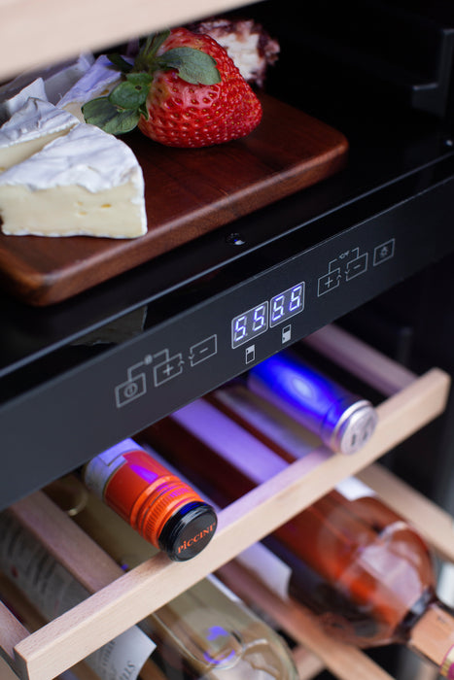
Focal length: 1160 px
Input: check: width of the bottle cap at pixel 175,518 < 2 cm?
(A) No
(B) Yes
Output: (A)
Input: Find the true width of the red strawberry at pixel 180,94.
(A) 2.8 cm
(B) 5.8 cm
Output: (B)
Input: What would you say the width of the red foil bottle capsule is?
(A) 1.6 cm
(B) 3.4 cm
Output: (B)
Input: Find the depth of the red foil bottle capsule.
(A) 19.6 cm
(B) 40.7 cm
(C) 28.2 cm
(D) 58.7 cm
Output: (D)
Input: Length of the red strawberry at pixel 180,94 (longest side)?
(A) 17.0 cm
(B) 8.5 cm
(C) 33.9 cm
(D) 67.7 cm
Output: (B)
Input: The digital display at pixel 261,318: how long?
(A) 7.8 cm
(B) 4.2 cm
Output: (B)
